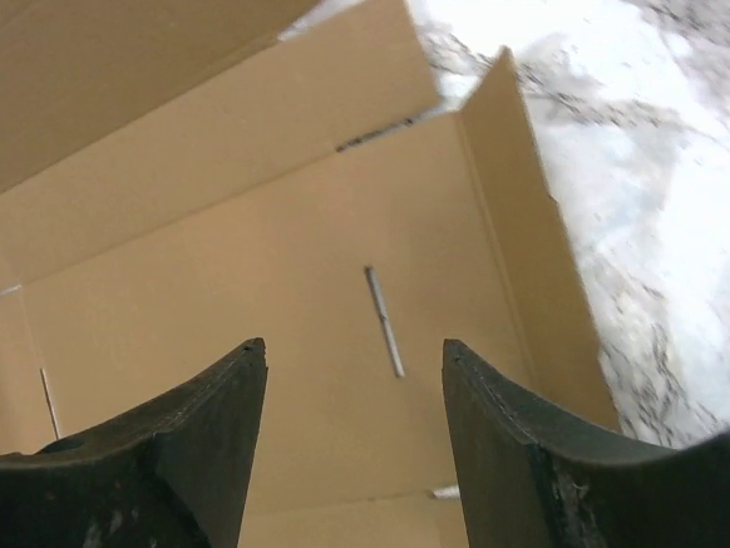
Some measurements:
Could you estimate how far the spot at pixel (527, 33) is from the camera?
[A] 9.1 inches
[B] 13.8 inches
Answer: A
How far away does the spot at pixel (54, 408) sit from the point where this was shot?
[A] 24.3 inches
[B] 13.5 inches
[C] 43.8 inches
Answer: B
How distant is the spot at pixel (74, 411) from the spot at pixel (689, 339)?
[A] 5.7 inches
[B] 14.6 inches
[C] 9.1 inches
Answer: B
